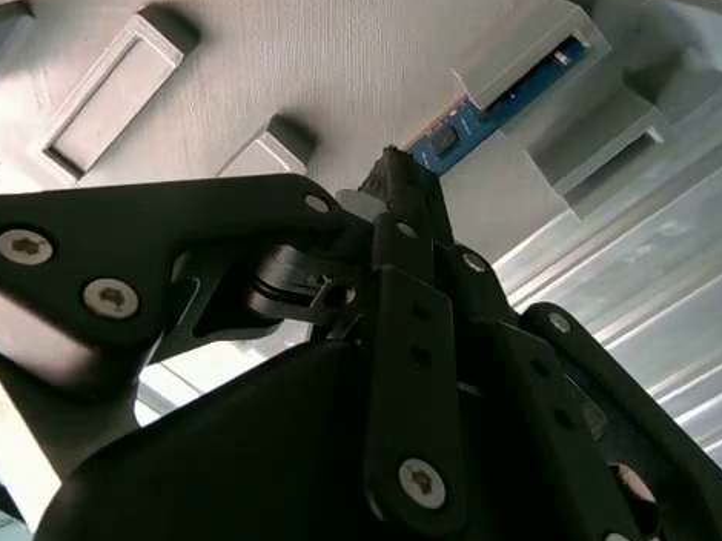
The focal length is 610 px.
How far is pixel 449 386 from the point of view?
87 millimetres

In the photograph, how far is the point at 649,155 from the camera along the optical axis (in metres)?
0.169

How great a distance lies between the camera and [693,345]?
241mm

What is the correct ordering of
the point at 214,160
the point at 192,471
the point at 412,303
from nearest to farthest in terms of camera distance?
the point at 192,471
the point at 412,303
the point at 214,160

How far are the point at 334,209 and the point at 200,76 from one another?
86 mm

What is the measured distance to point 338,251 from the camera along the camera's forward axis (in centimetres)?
11.7

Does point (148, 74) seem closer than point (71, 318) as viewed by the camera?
No

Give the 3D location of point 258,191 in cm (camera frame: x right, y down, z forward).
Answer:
(-1.9, -1.5, 11.3)

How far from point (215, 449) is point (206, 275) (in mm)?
40

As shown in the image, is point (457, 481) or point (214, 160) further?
point (214, 160)

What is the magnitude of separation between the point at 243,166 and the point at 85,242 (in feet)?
0.346

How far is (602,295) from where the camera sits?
0.229 metres

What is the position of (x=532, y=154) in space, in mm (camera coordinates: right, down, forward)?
(54, -37, 192)

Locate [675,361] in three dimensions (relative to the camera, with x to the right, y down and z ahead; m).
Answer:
(0.126, 0.036, 0.246)

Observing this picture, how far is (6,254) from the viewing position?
3.00 inches

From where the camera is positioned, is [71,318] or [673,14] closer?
[71,318]

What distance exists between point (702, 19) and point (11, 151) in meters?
0.206

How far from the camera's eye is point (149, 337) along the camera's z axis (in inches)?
3.04

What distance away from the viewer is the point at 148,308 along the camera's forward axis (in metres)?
0.080

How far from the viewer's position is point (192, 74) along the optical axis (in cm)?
17.9

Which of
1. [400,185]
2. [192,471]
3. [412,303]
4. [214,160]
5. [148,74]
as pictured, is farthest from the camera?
[214,160]

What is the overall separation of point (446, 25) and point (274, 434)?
0.138 m

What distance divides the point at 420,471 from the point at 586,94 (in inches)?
5.82
